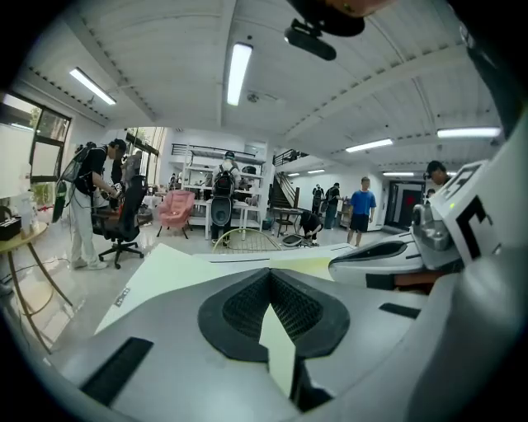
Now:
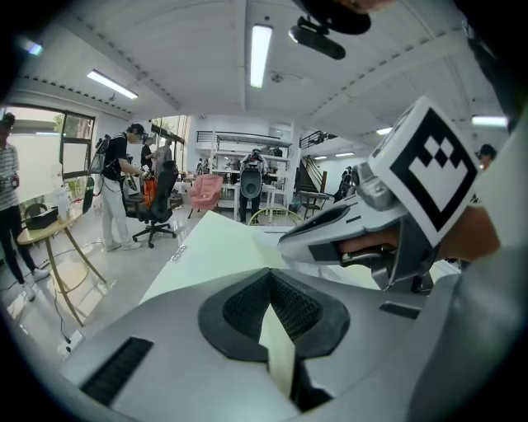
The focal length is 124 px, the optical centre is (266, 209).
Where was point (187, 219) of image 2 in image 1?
[156, 238]
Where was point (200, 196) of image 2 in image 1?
[169, 213]
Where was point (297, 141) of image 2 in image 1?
[271, 158]
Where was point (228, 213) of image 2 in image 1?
[200, 230]
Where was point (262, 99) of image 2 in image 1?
[238, 117]
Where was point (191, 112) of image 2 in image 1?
[168, 125]
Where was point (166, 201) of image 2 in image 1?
[133, 218]
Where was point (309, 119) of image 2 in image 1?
[283, 138]
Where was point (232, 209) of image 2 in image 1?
[203, 227]
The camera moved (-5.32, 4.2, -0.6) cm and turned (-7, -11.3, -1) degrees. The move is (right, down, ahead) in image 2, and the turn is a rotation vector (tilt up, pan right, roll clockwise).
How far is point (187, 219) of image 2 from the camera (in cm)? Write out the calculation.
Same point in image 1: (156, 238)
Lens distortion: too large to triangulate
Estimated depth ≈ 225.4 cm
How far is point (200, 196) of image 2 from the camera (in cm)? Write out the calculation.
Same point in image 1: (169, 213)
Lens distortion: too large to triangulate
Estimated depth ≈ 249.7 cm
